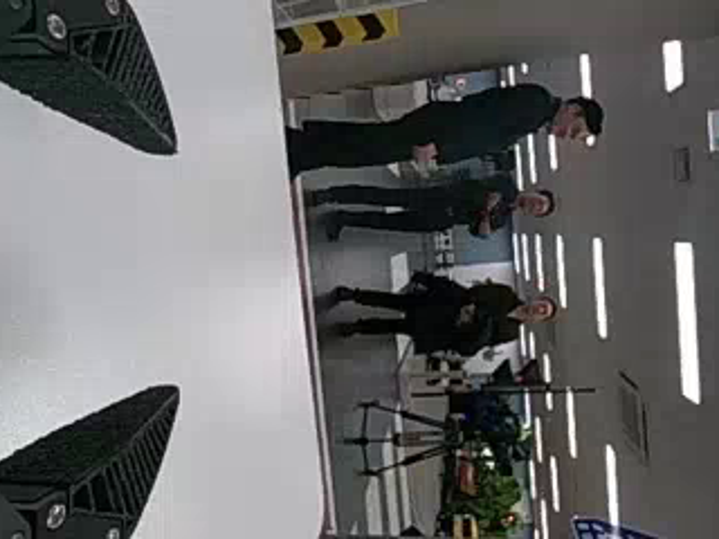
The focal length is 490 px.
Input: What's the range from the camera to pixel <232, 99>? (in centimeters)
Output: Approximately 43 cm.
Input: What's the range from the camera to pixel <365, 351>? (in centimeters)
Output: Approximately 464 cm.
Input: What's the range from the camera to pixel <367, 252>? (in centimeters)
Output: Approximately 508 cm.
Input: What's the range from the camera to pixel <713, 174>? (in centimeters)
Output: Approximately 327 cm.
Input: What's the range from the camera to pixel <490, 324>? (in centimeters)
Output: Approximately 364 cm.
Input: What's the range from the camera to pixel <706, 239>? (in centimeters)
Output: Approximately 344 cm.
